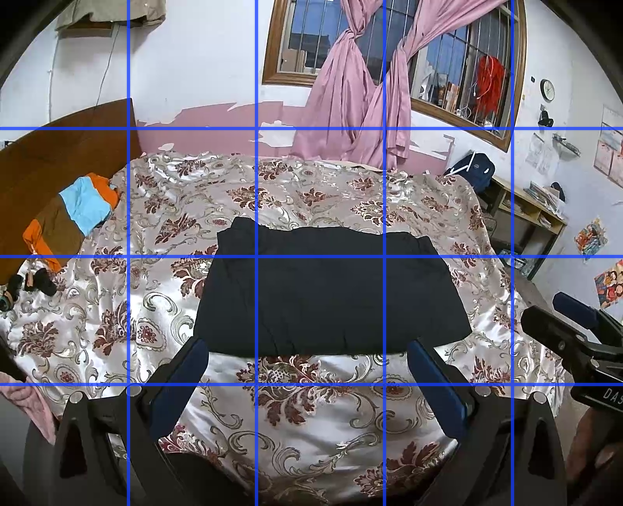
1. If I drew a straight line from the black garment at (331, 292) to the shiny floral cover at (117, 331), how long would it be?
49 cm.
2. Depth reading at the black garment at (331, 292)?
40 cm.
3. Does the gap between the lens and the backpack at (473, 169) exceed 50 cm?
Yes.
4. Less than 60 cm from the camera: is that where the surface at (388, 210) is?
No.
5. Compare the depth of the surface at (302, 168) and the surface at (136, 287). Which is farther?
The surface at (302, 168).
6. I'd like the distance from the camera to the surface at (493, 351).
49 cm.
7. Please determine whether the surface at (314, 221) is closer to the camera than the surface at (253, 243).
No.
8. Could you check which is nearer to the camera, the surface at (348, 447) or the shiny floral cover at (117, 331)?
The surface at (348, 447).
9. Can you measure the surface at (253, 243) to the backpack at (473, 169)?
149 cm.
